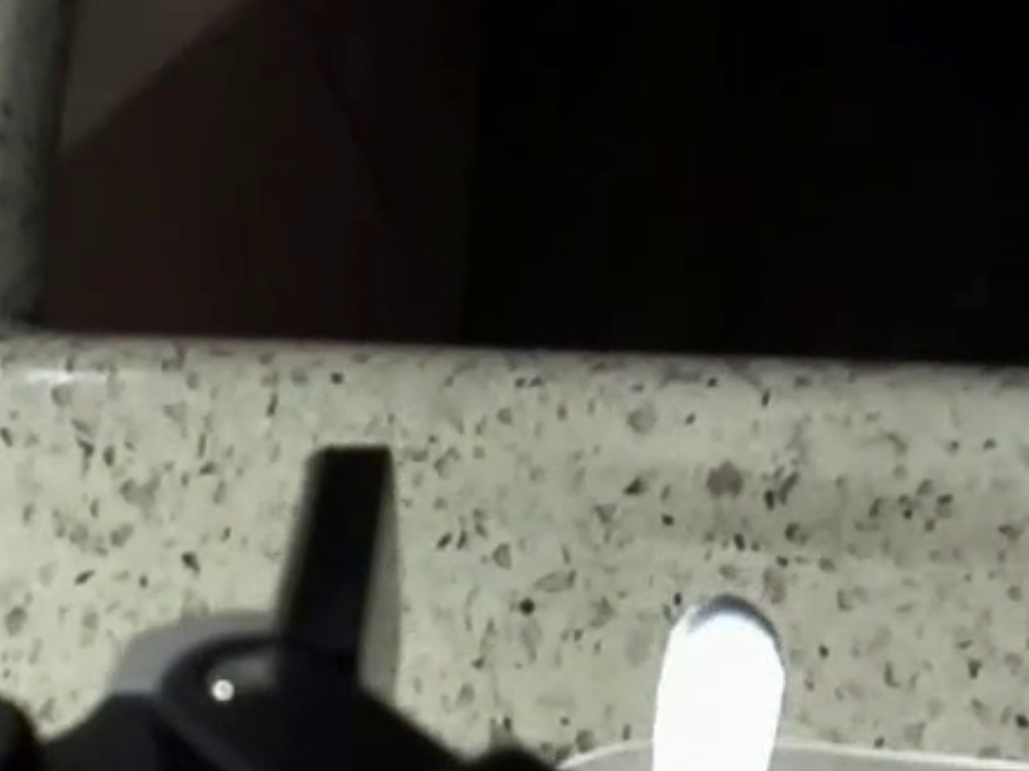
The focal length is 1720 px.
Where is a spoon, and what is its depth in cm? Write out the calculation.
Location: (716, 734)
Opposite edges: (653, 729), (773, 750)
Apparent size = sqrt((773 - 653)^2 + (750 - 729)^2) = 122 px
Actual size: about 1.4 cm
Depth = focal length * actual size / apparent size = 1720 * 1.4 / 122 = 19.7 cm
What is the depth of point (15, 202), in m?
0.30
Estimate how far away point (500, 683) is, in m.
0.27
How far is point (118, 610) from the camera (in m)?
0.28
